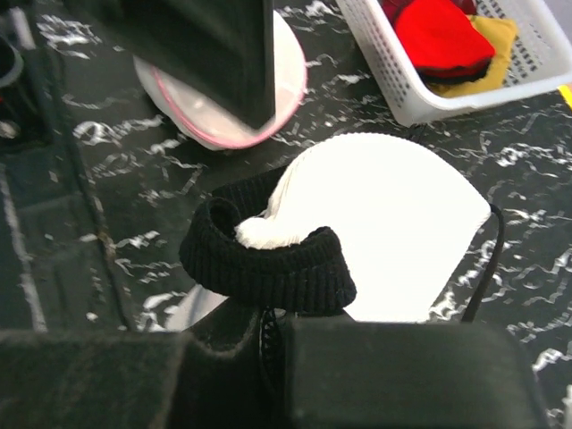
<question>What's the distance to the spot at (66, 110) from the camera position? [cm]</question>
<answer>43.3</answer>
